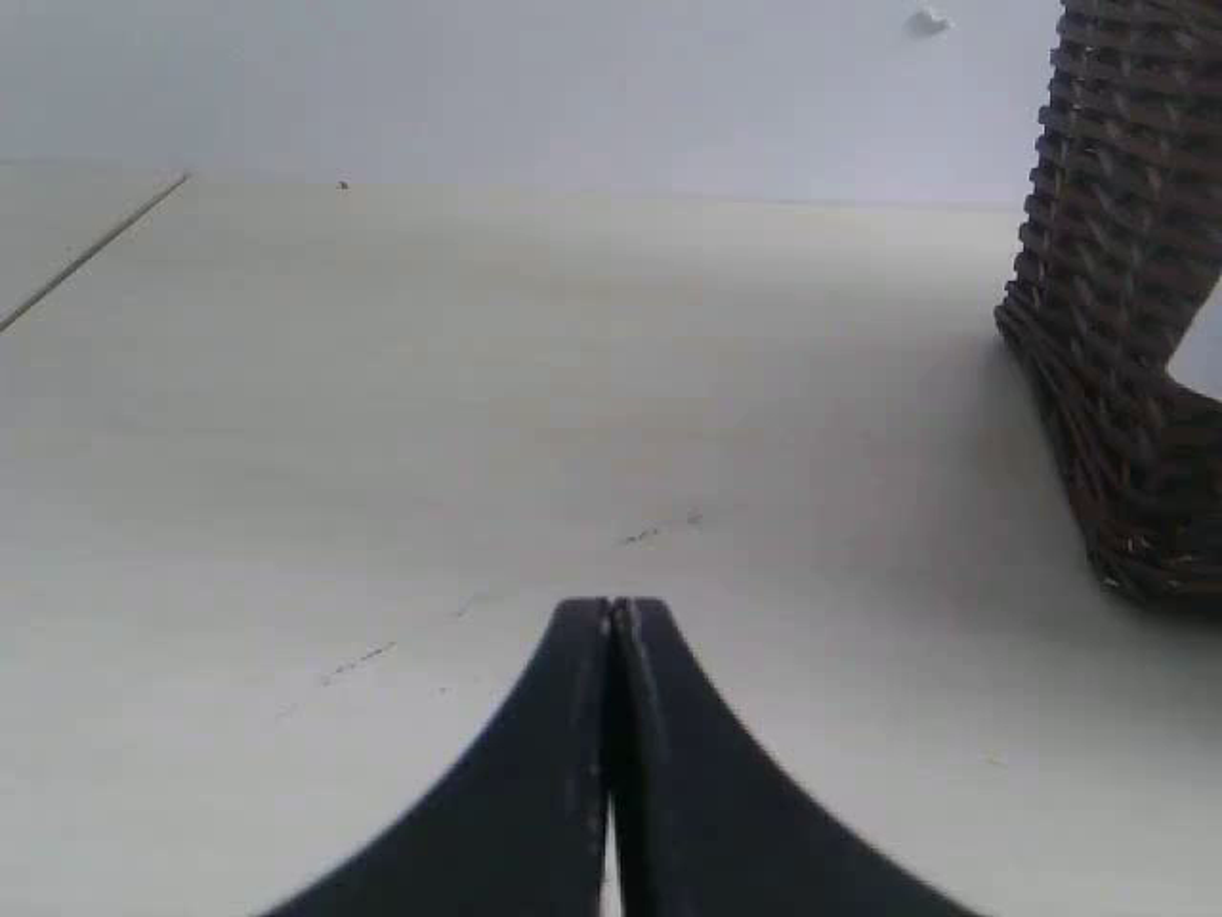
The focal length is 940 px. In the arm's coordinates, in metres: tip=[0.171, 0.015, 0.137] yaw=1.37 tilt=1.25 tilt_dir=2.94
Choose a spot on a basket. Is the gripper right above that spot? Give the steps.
Basket: pixel (1127, 289)
Spot straight below the gripper: below the image
Offset right in the image ≈ 0.228 m
Offset up in the image ≈ 0.286 m
Image right, in the arm's axes = (cos(yaw), sin(yaw)) = (cos(1.37), sin(1.37)) = (0.199, 0.980)
Image up, in the arm's axes = (-sin(yaw), cos(yaw)) = (-0.980, 0.199)
Move = offset right · image right + offset up · image up = 0.228 · (0.199, 0.980) + 0.286 · (-0.980, 0.199) = (-0.235, 0.280) m
Goal = tip + move = (0.171, 0.015) + (-0.235, 0.280) = (-0.064, 0.295) m
Length of the move = √((-0.235)² + 0.280²) = 0.366 m
Lined up (within 0.02 m)? 0.366 ≥ 0.02, so no
